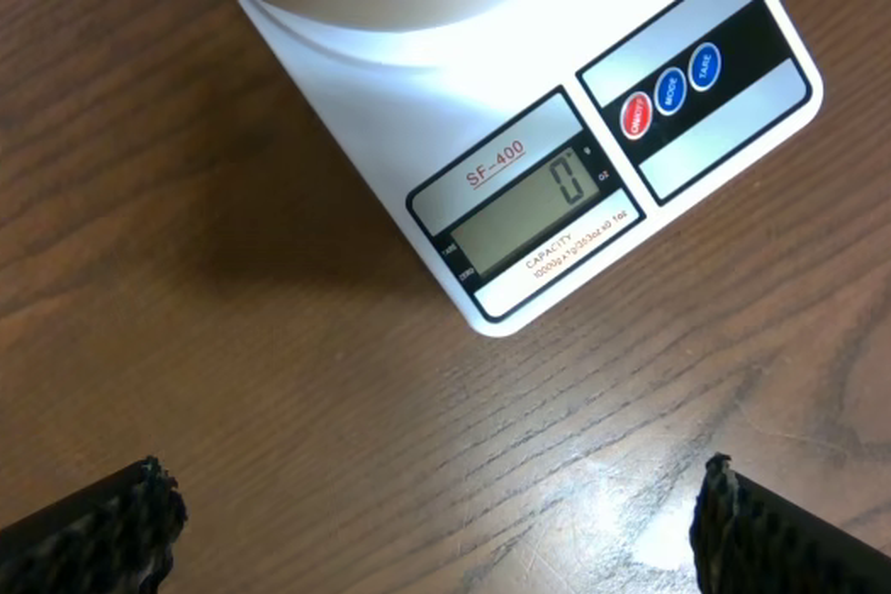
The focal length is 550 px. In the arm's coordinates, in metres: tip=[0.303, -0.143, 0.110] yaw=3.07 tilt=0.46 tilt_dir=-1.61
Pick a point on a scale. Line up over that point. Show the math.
Scale: at (540, 124)
Going straight down, the gripper lands at: (443, 393)
Error right in the picture: about 0.032 m
Error up in the picture: about 0.097 m
Picture right, in the arm's axes = (cos(yaw), sin(yaw)) = (cos(3.07), sin(3.07)) = (-0.997, 0.072)
Picture up, in the arm's axes = (-sin(yaw), cos(yaw)) = (-0.072, -0.997)
Move = error right * picture right + error up * picture up = 0.032 * (-0.997, 0.072) + 0.097 * (-0.072, -0.997) = (-0.039, -0.094) m
New position = tip + move = (0.303, -0.143) + (-0.039, -0.094) = (0.264, -0.237) m
Distance to move = sqrt((-0.039)^2 + (-0.094)^2) = 0.102 m
Lined up before the move (within 0.02 m)? 0.102 >= 0.02, so no
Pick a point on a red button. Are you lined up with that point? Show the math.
Red button: at (637, 111)
Going straight down, the gripper lands at: (443, 393)
Error right in the picture: about 0.067 m
Error up in the picture: about 0.102 m
Picture right, in the arm's axes = (cos(yaw), sin(yaw)) = (cos(3.07), sin(3.07)) = (-0.997, 0.072)
Picture up, in the arm's axes = (-sin(yaw), cos(yaw)) = (-0.072, -0.997)
Move = error right * picture right + error up * picture up = 0.067 * (-0.997, 0.072) + 0.102 * (-0.072, -0.997) = (-0.074, -0.097) m
New position = tip + move = (0.303, -0.143) + (-0.074, -0.097) = (0.229, -0.240) m
Distance to move = sqrt((-0.074)^2 + (-0.097)^2) = 0.122 m
Lined up (within 0.02 m)? 0.122 >= 0.02, so no
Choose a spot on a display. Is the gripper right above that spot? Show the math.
Display: at (555, 192)
Going straight down, the gripper lands at: (443, 393)
Error right in the picture: about 0.039 m
Error up in the picture: about 0.074 m
Picture right, in the arm's axes = (cos(yaw), sin(yaw)) = (cos(3.07), sin(3.07)) = (-0.997, 0.072)
Picture up, in the arm's axes = (-sin(yaw), cos(yaw)) = (-0.072, -0.997)
Move = error right * picture right + error up * picture up = 0.039 * (-0.997, 0.072) + 0.074 * (-0.072, -0.997) = (-0.044, -0.071) m
New position = tip + move = (0.303, -0.143) + (-0.044, -0.071) = (0.259, -0.214) m
Distance to move = sqrt((-0.044)^2 + (-0.071)^2) = 0.084 m
Lined up (within 0.02 m)? 0.084 >= 0.02, so no
